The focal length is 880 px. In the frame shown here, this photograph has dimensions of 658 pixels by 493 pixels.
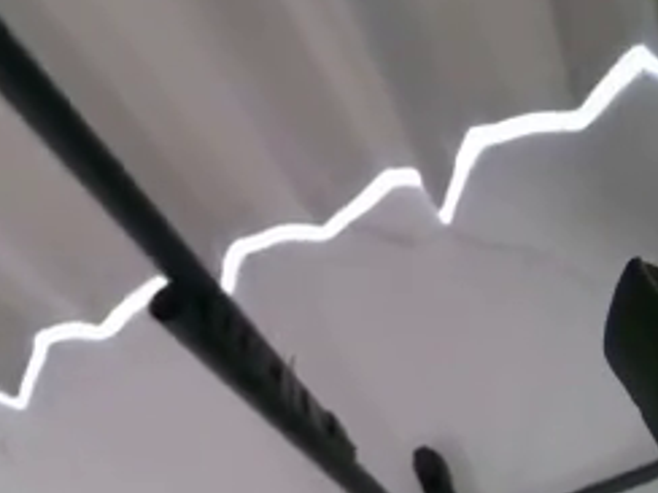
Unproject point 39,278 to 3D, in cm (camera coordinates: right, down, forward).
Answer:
(-45.1, 5.0, 131.5)

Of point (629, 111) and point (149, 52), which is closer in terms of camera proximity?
point (149, 52)

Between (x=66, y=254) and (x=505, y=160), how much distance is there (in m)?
0.68

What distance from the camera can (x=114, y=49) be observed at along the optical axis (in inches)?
42.27

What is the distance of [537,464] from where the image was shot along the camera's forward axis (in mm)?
1103

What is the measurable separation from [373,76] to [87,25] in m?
0.40

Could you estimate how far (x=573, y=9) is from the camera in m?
1.25

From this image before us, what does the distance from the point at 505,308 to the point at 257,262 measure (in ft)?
1.34

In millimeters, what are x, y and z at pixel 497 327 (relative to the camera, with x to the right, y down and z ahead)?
(224, 113, 1224)

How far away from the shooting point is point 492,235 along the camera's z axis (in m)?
1.31

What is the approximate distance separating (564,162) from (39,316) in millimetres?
840

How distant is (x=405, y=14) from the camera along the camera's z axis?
117.8 cm

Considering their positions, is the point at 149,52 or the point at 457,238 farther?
the point at 457,238

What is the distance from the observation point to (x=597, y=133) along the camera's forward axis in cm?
134.8

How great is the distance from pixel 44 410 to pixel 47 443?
62 millimetres

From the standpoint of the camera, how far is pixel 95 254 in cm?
130.9

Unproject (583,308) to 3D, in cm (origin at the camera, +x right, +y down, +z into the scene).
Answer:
(32.8, 8.4, 119.8)

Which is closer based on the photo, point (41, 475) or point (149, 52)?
point (149, 52)

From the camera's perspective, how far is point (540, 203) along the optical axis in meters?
1.31

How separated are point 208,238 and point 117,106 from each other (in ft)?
0.99

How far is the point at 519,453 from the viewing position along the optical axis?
1117 millimetres
